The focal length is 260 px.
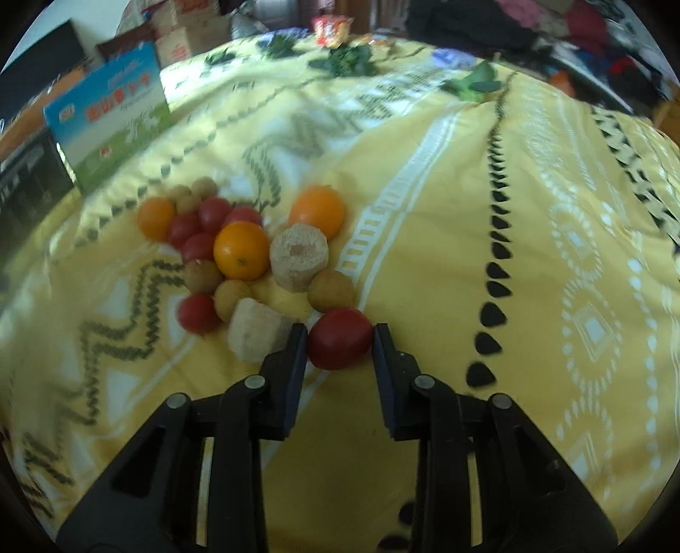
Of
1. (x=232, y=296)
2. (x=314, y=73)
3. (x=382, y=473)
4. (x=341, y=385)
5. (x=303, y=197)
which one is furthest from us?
(x=314, y=73)

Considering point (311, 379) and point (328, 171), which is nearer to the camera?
point (311, 379)

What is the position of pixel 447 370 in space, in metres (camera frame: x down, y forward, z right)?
(0.048, 0.111, 0.054)

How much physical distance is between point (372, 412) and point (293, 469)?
46 mm

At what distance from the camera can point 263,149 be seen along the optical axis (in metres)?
0.206

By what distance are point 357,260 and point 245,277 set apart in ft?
0.220

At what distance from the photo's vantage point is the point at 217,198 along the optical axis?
0.616 feet

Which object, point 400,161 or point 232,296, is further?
point 400,161

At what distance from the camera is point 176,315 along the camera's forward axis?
0.470 feet

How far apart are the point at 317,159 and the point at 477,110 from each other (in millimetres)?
300

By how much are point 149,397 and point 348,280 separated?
0.443ft

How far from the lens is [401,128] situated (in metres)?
0.261

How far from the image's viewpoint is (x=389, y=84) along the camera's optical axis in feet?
1.225

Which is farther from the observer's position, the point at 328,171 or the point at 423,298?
the point at 328,171

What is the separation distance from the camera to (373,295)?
0.460 ft

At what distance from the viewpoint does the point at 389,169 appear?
8.44 inches

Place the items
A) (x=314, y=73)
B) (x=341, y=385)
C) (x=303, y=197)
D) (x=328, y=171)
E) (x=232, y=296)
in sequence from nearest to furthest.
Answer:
(x=341, y=385)
(x=232, y=296)
(x=303, y=197)
(x=328, y=171)
(x=314, y=73)

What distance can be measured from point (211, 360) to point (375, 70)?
1.777 ft

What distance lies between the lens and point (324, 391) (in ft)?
0.375

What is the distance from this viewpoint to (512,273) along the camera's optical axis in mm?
145

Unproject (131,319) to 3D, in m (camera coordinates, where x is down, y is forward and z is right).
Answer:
(0.032, 0.135, -0.138)

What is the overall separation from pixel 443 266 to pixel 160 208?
21.6 cm

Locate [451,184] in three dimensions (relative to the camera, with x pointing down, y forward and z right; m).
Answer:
(-0.074, 0.201, 0.100)
